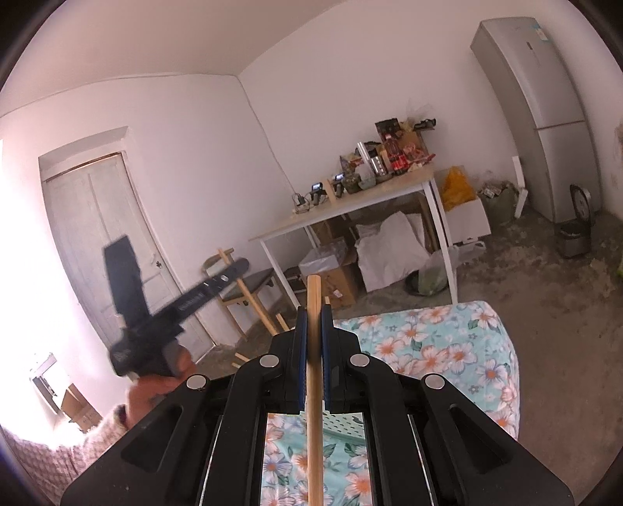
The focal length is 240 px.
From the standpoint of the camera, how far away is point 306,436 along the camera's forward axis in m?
0.330

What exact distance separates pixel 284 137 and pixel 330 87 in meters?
0.792

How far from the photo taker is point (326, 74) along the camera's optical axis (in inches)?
75.13

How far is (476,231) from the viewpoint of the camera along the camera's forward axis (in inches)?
58.90

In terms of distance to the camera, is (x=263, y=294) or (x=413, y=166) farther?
(x=263, y=294)

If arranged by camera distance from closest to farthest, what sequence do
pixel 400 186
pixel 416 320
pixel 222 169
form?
pixel 416 320, pixel 400 186, pixel 222 169

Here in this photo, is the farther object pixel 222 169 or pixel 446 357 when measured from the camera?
pixel 222 169

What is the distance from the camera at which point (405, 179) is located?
44.65 inches

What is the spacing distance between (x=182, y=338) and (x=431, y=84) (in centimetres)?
303.7

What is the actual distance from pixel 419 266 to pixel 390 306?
1.315 feet

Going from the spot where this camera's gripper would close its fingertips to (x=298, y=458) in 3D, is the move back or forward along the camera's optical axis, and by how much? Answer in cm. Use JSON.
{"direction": "forward", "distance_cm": 15.2}

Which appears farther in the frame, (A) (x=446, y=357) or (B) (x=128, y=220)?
(B) (x=128, y=220)

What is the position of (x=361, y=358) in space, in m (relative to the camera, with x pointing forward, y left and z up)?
(0.075, -0.015, -0.035)

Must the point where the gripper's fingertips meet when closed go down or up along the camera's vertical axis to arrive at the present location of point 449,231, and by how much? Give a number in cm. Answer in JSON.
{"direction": "up", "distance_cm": 22.1}

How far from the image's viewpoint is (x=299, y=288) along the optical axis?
7.146 feet

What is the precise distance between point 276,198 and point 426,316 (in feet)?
7.629

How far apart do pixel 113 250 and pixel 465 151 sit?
228.7 cm

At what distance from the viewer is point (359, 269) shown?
5.791ft

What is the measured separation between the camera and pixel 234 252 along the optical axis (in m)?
2.020

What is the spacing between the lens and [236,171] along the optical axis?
218.7 cm

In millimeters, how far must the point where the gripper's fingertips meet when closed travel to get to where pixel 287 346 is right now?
44

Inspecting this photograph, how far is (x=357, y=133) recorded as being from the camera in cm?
206.0

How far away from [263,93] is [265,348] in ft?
8.851

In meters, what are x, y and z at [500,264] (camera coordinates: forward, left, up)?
(1.185, -1.153, -0.052)

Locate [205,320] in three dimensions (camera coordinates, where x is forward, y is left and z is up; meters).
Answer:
(1.773, 0.922, -0.526)

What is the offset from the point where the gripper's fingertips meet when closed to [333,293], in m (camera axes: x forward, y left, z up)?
(1.513, -0.108, -0.222)

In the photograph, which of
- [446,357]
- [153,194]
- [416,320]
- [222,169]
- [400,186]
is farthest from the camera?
[222,169]
